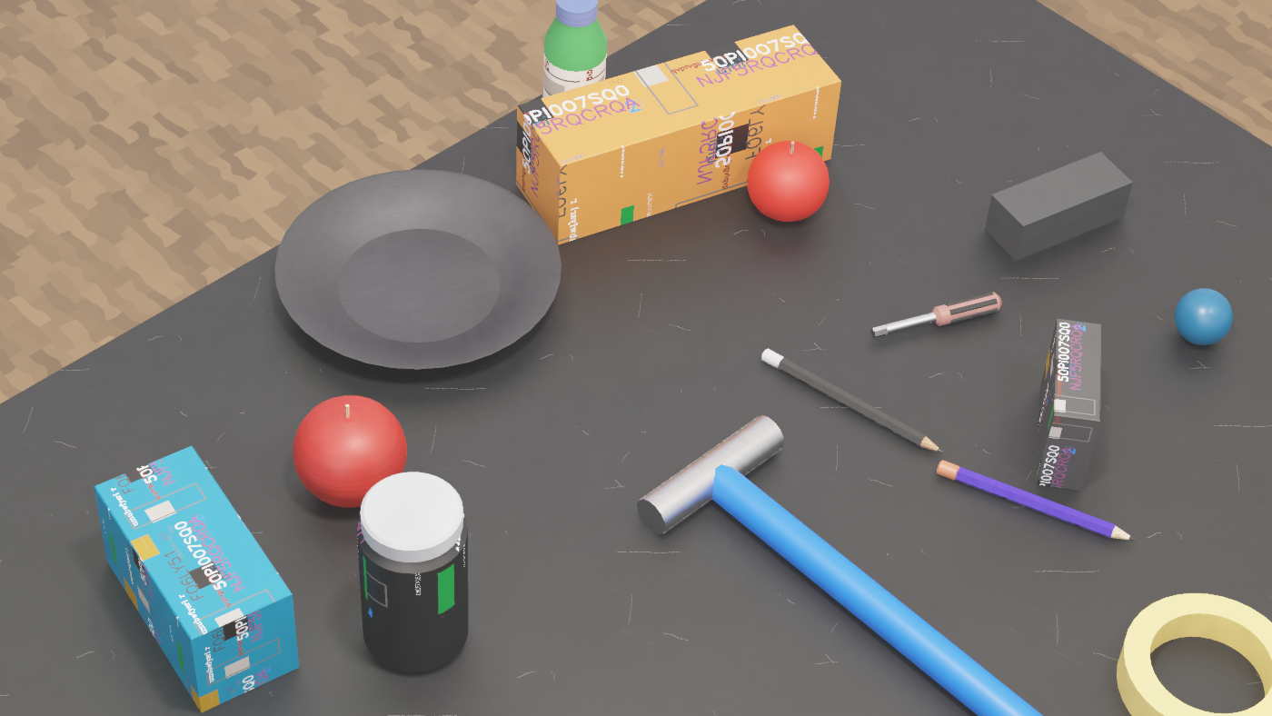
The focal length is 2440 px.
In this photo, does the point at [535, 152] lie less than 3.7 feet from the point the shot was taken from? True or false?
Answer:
false
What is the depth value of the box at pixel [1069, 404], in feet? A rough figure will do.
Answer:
5 feet
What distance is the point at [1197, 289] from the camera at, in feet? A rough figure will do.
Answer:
6 feet
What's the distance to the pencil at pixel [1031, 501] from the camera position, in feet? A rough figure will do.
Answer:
5 feet
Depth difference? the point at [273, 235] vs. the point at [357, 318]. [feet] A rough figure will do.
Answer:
4 feet
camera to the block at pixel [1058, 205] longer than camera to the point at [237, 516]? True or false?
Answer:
true
